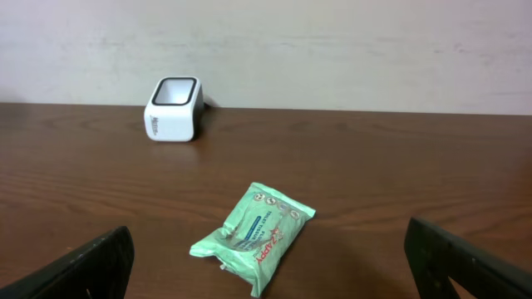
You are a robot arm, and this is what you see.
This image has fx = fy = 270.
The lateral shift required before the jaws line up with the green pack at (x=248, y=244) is 1.5 centimetres to the left.
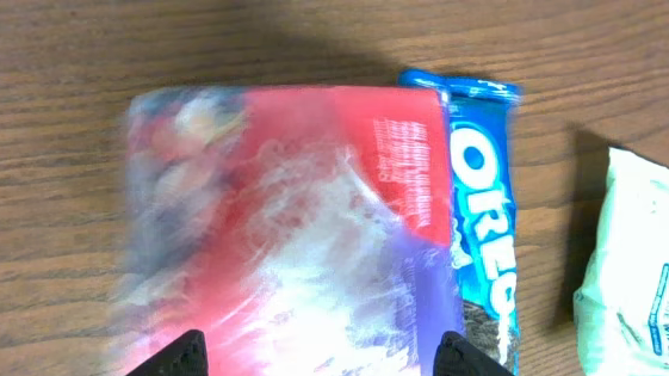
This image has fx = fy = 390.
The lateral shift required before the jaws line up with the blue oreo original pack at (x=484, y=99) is 8.7 centimetres to the right.
